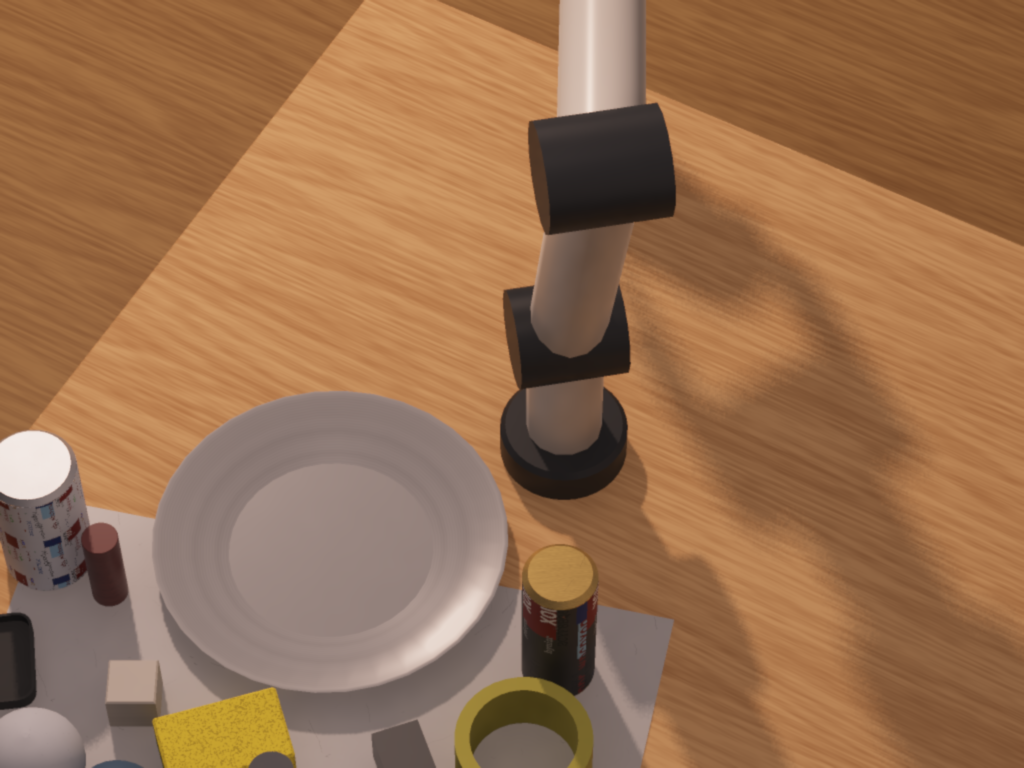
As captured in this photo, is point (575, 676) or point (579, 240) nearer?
point (579, 240)

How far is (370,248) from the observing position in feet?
8.054

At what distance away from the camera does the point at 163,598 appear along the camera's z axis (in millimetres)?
2243

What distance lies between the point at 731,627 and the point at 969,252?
1.315 ft

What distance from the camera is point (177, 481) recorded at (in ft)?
7.555

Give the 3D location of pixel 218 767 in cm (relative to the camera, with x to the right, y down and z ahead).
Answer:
(-20.5, 26.7, 214.9)

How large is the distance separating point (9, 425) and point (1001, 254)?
115.1cm

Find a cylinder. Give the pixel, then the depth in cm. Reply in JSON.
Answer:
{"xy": [104, 564], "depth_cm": 221.5}

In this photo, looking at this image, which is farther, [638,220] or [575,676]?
[575,676]

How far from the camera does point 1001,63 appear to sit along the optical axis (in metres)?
3.430

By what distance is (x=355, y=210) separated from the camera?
8.127 feet

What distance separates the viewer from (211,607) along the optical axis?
224.9cm

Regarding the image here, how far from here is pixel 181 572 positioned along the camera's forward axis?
2262mm

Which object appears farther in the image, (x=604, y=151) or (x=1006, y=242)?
(x=1006, y=242)

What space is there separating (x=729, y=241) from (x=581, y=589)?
44.6 centimetres

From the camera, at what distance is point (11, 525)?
2.199 meters

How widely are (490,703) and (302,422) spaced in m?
0.298

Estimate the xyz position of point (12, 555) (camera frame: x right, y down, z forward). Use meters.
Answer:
(-0.363, 0.125, 2.239)
